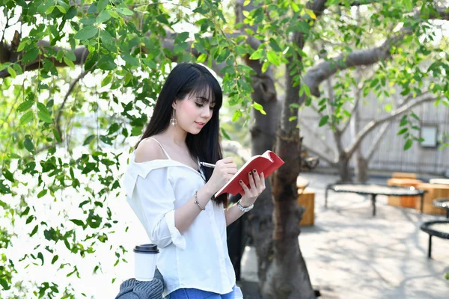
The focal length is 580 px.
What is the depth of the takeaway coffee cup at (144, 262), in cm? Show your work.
Edge pixels: (146, 243), (147, 281)
Actual span: about 12.9 cm
Span in the image = sqrt((147 - 146)^2 + (281 - 243)^2) = 38 px
Depth = focal length * actual span / span in the image = 580 * 12.9 / 38 = 196.9 cm
